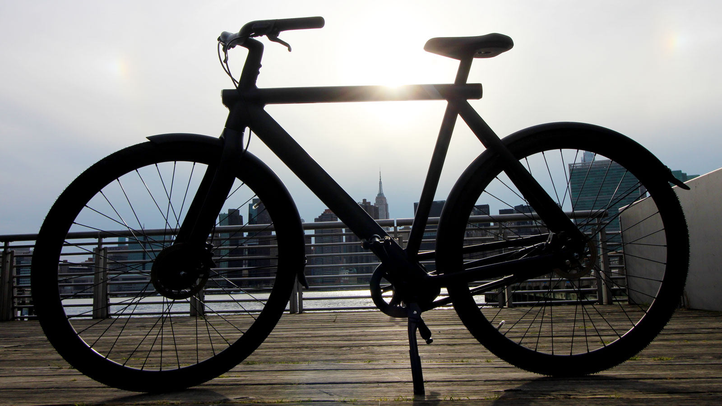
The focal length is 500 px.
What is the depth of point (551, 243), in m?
1.390
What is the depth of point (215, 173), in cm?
137.5
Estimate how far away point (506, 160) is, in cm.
137.9
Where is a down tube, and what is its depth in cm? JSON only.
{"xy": [312, 174], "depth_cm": 139.1}
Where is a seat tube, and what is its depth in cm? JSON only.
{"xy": [436, 166], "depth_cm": 140.6}
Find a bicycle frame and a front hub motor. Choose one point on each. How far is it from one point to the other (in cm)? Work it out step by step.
Bicycle frame: at (335, 195), depth ≈ 139.2 cm
Front hub motor: at (181, 271), depth ≈ 130.6 cm
Offset in the image plane ≈ 44.6 cm
Depth offset = 139.2 - 130.6 = 8.6 cm
Total distance = √(offset in the image plane² + depth offset²) = √(44.6² + 8.6²) = 45.4 cm
